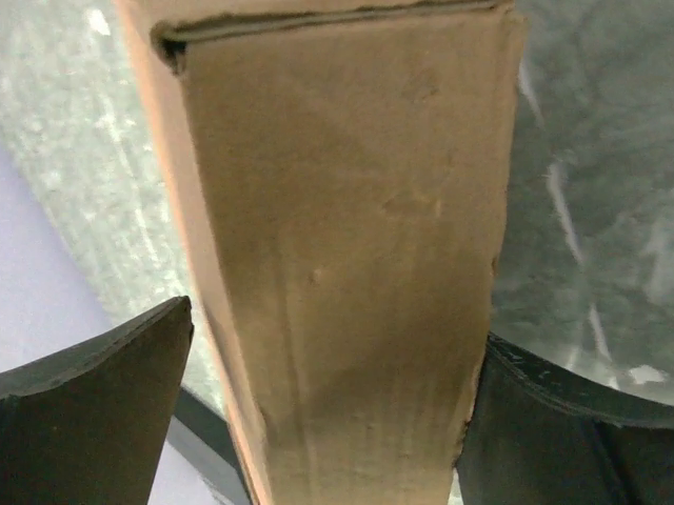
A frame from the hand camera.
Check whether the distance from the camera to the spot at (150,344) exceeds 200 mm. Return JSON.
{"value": false}
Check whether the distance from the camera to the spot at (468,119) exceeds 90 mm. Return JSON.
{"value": false}
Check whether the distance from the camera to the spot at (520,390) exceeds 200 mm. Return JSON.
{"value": false}
